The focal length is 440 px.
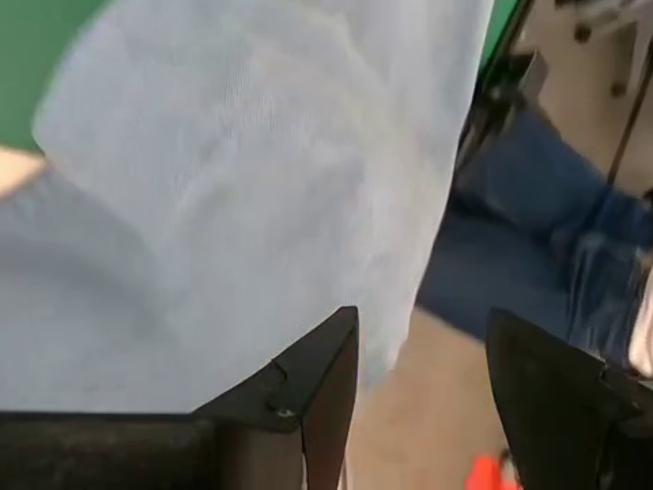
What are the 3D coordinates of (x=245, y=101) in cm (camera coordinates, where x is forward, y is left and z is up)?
(27.7, 4.9, 8.8)

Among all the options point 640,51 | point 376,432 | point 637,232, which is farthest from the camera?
point 640,51

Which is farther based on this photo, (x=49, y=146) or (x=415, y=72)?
(x=415, y=72)

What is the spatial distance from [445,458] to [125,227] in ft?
5.476

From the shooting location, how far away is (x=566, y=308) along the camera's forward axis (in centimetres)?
67.2

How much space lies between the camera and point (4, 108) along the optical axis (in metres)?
0.230

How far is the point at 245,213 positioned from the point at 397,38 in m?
0.188

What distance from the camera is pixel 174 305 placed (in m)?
0.275

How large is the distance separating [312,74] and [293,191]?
8.1cm

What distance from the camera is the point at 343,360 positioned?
0.082m

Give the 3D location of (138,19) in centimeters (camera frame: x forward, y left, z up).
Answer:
(24.8, 10.1, 12.2)

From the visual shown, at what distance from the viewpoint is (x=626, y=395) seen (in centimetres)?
5.8

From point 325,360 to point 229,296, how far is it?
8.89 inches

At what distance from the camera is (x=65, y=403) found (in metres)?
0.239

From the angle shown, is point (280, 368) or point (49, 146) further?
point (49, 146)

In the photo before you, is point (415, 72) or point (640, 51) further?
point (640, 51)

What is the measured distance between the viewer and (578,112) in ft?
6.211

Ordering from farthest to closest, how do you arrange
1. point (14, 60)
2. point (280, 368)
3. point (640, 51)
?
point (640, 51), point (14, 60), point (280, 368)

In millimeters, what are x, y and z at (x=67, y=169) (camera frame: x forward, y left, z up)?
(244, 135, 39)

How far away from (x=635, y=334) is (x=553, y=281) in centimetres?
14.3

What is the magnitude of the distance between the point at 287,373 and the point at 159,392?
0.735ft

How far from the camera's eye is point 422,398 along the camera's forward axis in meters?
1.509

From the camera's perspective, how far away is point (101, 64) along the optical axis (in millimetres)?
244
